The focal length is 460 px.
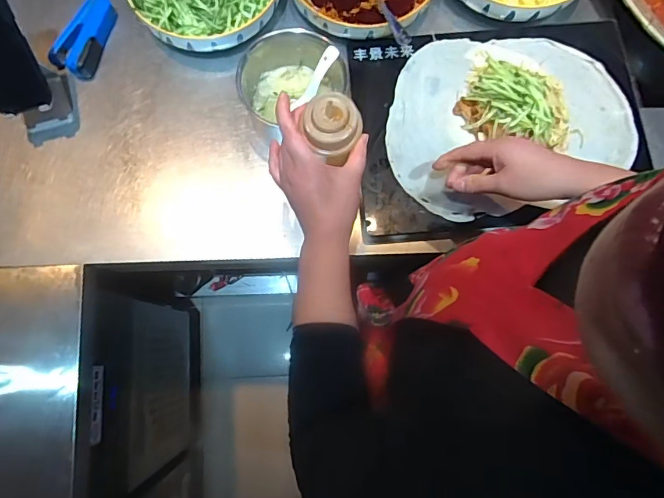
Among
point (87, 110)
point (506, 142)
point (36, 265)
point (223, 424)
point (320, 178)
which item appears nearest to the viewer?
point (320, 178)

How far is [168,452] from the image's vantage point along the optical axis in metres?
0.950

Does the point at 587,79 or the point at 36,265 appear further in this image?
the point at 587,79

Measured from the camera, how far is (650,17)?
26.74 inches

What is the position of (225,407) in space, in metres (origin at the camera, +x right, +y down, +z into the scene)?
(-0.310, 0.460, 1.318)

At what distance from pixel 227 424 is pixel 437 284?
1.152 meters

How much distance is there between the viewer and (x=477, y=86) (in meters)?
0.647

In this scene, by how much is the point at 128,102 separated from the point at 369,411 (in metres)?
0.552

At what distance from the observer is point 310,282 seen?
18.15 inches

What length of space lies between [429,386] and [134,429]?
26.78 inches

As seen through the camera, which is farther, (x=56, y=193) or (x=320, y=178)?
(x=56, y=193)

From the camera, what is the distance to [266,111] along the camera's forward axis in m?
0.678

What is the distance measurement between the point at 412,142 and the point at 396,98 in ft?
0.229

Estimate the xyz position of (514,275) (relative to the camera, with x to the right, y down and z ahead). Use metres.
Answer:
(0.105, 0.015, 0.275)

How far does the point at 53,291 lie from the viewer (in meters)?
0.615

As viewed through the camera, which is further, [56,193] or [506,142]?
[56,193]

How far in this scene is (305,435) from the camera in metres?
0.405

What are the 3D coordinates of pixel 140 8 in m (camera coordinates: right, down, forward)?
(-0.273, -0.343, 0.640)

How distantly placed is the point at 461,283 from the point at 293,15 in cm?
58.3

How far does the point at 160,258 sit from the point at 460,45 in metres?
0.525

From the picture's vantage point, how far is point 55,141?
651 millimetres

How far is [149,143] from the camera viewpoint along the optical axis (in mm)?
656

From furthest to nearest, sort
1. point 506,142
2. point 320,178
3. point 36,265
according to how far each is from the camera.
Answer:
point 36,265, point 506,142, point 320,178
